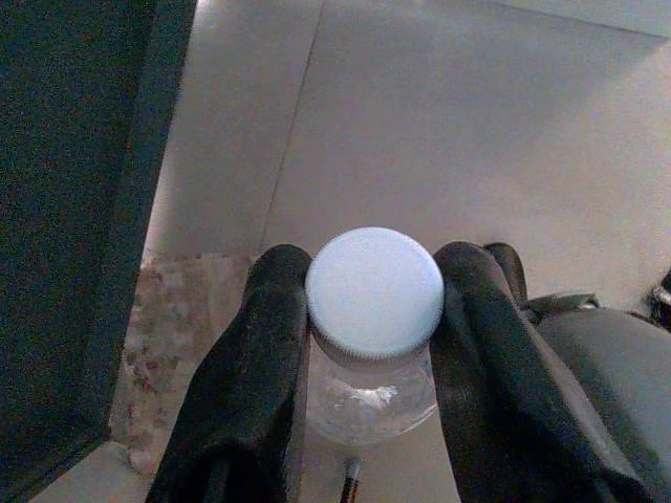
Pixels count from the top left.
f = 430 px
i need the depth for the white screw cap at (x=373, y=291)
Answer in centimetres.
about 8 cm
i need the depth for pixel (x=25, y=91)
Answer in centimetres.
about 44 cm
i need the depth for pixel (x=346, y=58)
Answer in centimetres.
about 63 cm
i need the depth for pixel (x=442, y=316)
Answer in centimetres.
about 8 cm
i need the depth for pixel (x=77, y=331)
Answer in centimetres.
about 64 cm
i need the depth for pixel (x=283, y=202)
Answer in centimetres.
about 68 cm
